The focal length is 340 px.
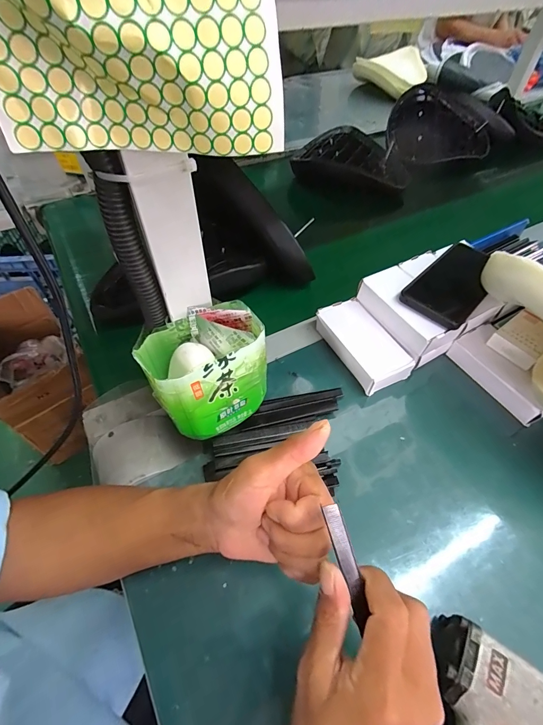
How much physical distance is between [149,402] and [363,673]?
1.026ft

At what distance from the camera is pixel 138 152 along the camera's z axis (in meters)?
0.196

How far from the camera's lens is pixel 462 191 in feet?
2.831

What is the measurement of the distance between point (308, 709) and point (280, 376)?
0.973ft

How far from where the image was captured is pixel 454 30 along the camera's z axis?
6.282ft

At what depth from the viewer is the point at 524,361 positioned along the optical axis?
1.313 ft

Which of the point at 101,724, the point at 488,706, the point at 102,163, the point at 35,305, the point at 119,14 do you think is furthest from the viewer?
the point at 35,305

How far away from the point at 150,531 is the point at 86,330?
61.6 centimetres

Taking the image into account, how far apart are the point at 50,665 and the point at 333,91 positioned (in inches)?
69.30

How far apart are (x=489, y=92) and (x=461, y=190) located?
598mm

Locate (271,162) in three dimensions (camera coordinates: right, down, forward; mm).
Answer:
(1, -530, 907)

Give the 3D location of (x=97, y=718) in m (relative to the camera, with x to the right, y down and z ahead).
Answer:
(-0.174, 0.357, 0.344)

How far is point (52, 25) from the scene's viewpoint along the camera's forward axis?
5.68 inches

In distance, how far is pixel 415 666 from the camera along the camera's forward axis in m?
0.175

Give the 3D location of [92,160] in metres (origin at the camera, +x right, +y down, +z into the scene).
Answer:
(-0.104, -0.117, 0.199)

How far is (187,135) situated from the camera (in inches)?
7.37

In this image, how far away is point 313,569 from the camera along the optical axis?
0.712 ft

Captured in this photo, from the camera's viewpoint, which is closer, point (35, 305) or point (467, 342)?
point (467, 342)

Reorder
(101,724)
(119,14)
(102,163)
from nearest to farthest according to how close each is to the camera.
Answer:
(119,14) → (102,163) → (101,724)

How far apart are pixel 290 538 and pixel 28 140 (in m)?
0.261

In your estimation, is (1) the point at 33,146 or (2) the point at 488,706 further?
(2) the point at 488,706

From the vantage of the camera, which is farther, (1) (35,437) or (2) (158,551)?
(1) (35,437)

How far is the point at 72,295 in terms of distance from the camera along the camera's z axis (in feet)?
2.289
